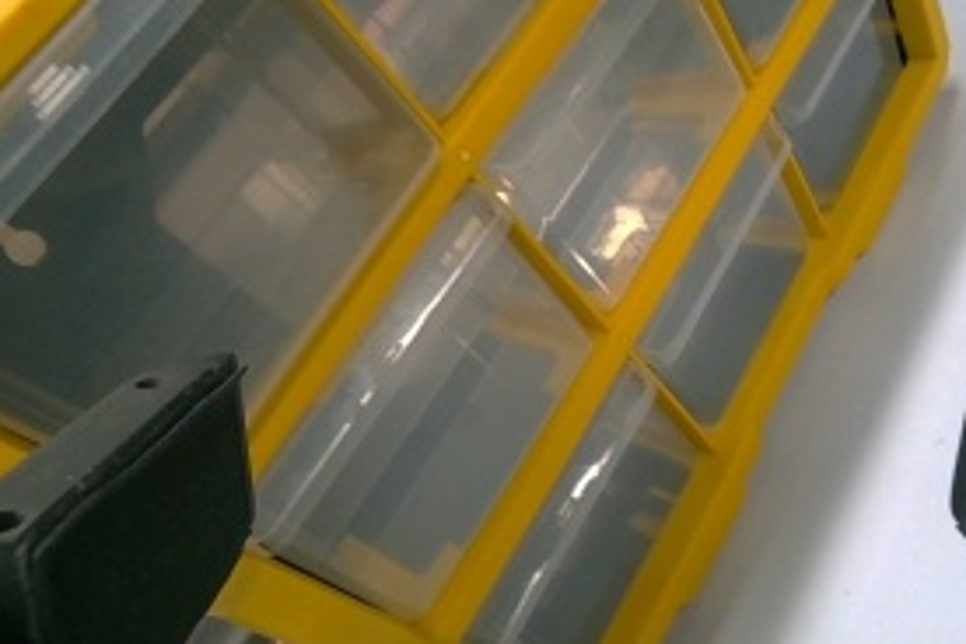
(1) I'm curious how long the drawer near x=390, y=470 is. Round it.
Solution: 11 centimeters
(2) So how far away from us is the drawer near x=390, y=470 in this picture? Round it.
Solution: 22 centimeters
